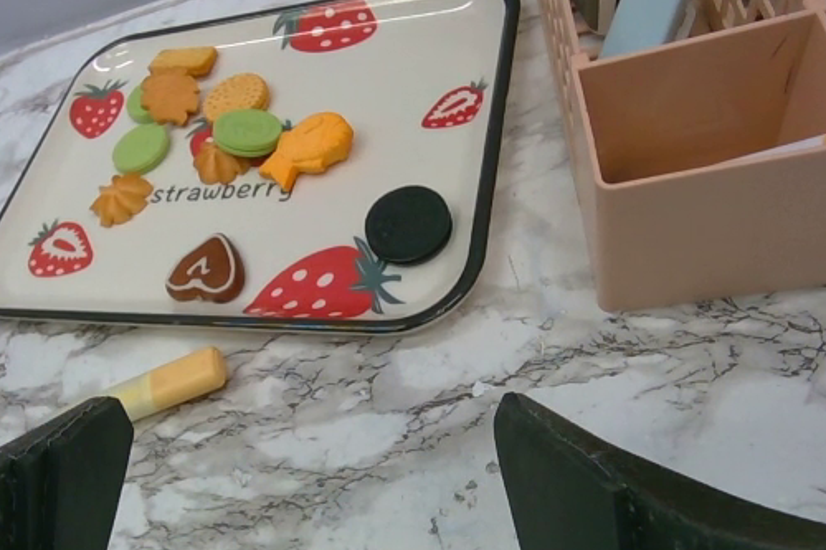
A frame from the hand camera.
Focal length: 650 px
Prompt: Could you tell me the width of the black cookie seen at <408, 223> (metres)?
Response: 0.044

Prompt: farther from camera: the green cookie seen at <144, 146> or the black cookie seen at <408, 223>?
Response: green cookie

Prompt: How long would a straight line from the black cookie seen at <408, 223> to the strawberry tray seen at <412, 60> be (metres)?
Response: 0.143

